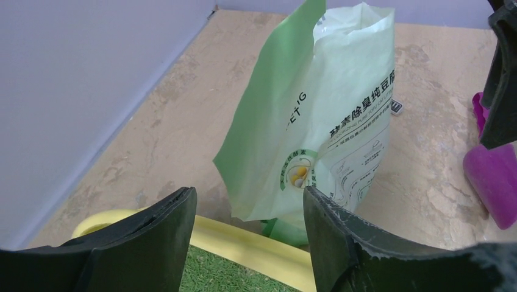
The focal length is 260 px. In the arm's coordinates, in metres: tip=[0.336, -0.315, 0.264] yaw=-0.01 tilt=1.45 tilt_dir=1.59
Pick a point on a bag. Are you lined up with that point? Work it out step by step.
Bag: pixel (307, 135)
Where the gripper would land if lowered straight down: (282, 252)
Offset right in the picture: about 0.036 m
Offset up in the picture: about 0.068 m
Picture right, in the arm's axes = (cos(yaw), sin(yaw)) = (cos(-0.01), sin(-0.01)) = (1.000, -0.010)
Picture up, in the arm's axes = (-sin(yaw), cos(yaw)) = (0.010, 1.000)
Move = offset right * picture right + offset up * picture up = 0.036 * (1.000, -0.010) + 0.068 * (0.010, 1.000) = (0.037, 0.068) m
Target = tip + move = (0.336, -0.315) + (0.037, 0.068) = (0.373, -0.247) m
Distance to move = sqrt(0.037^2 + 0.068^2) = 0.077 m
Lined up (within 0.02 m)? 0.077 >= 0.02, so no
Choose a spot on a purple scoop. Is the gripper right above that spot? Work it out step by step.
Purple scoop: pixel (489, 164)
Where the gripper would land if lowered straight down: (282, 252)
Offset right in the picture: about 0.254 m
Offset up in the picture: about 0.106 m
Picture right, in the arm's axes = (cos(yaw), sin(yaw)) = (cos(-0.01), sin(-0.01)) = (1.000, -0.010)
Picture up, in the arm's axes = (-sin(yaw), cos(yaw)) = (0.010, 1.000)
Move = offset right * picture right + offset up * picture up = 0.254 * (1.000, -0.010) + 0.106 * (0.010, 1.000) = (0.255, 0.103) m
Target = tip + move = (0.336, -0.315) + (0.255, 0.103) = (0.591, -0.212) m
Distance to move = sqrt(0.255^2 + 0.103^2) = 0.275 m
Lined up (within 0.02 m)? 0.275 >= 0.02, so no
